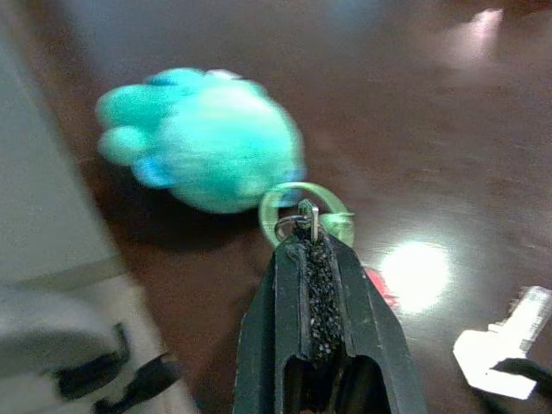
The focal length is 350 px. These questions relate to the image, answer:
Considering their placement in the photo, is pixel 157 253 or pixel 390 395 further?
pixel 157 253

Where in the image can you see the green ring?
[340,228]

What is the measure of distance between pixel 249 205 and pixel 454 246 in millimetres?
102

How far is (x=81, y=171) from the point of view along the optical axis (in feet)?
0.63

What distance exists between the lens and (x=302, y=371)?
0.07m

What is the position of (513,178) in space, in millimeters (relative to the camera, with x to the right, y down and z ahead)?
(132, -13, 193)

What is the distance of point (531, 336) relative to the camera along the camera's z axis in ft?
0.47

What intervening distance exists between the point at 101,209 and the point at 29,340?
0.915 feet

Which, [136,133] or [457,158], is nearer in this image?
[136,133]

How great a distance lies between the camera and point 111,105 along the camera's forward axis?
0.537 feet

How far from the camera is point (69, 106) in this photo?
215 millimetres

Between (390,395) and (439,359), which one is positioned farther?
(439,359)

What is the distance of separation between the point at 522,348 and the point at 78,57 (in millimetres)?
307

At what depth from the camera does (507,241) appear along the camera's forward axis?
0.562 feet

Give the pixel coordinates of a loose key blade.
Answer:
(505, 340)

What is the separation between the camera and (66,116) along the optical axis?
0.21 meters

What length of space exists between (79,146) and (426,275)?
198 millimetres

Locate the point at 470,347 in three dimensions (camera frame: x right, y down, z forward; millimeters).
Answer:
(78, 58, 140)

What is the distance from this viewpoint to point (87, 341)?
0.46 metres
